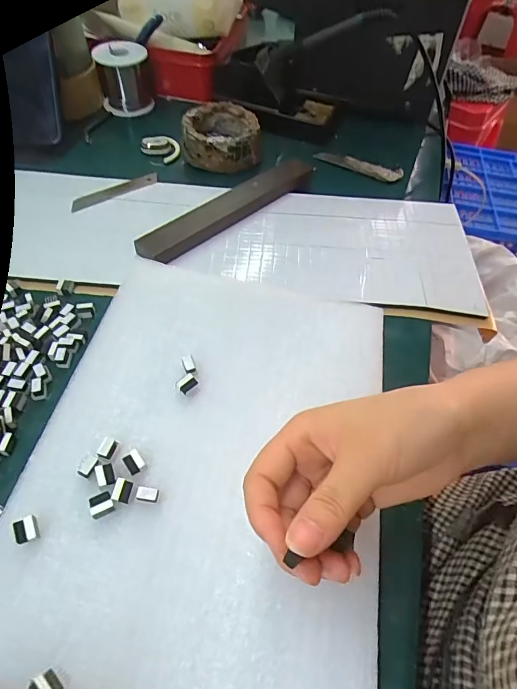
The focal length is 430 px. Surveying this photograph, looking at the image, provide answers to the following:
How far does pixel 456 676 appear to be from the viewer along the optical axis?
0.838 ft

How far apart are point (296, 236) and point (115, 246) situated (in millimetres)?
169

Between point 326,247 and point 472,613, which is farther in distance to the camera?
point 326,247

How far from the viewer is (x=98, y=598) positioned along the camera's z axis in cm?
22.4

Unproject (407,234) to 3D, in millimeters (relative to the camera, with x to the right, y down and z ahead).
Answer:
(145, -107, 419)

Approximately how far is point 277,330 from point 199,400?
8.4 centimetres

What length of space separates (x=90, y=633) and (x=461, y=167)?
1.214m

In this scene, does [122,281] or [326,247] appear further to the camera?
[326,247]

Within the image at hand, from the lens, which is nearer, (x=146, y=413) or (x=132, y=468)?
(x=132, y=468)

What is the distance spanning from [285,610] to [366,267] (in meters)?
0.280

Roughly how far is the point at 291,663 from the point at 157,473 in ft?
0.393

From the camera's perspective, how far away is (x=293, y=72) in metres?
0.523

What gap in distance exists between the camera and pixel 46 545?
23.3cm

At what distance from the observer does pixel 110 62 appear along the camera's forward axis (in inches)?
19.64

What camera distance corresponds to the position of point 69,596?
8.77 inches

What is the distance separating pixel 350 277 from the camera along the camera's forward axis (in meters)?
0.383

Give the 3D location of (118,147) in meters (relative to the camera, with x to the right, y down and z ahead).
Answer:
(-0.172, -0.242, 0.529)

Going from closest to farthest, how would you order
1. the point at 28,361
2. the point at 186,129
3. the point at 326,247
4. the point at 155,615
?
1. the point at 155,615
2. the point at 28,361
3. the point at 326,247
4. the point at 186,129

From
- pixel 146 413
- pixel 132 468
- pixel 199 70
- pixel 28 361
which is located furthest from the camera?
pixel 199 70

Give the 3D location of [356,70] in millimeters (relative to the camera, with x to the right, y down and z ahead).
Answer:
(119, -335, 526)

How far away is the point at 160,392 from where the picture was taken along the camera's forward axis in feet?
0.958

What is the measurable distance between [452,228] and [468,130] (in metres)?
0.997

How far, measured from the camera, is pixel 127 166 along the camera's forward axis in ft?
1.704
